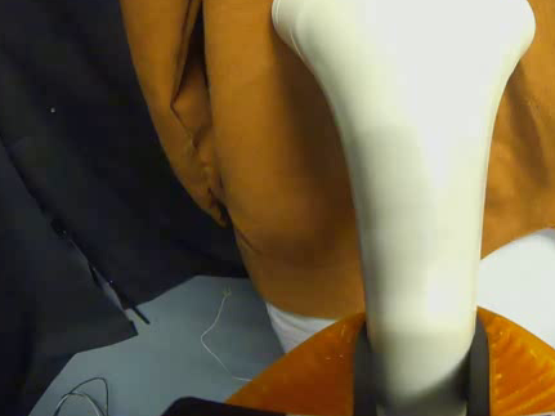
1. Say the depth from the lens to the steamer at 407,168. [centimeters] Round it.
The steamer at 407,168 sits about 11 cm away.
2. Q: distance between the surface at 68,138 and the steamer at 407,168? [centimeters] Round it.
Estimated: 88 cm.
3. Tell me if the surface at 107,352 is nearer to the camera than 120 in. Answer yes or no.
yes
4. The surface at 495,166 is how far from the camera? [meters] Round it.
Looks like 0.21 m.
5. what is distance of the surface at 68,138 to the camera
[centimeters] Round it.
Around 83 cm.
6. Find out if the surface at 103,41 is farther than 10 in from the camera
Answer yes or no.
yes
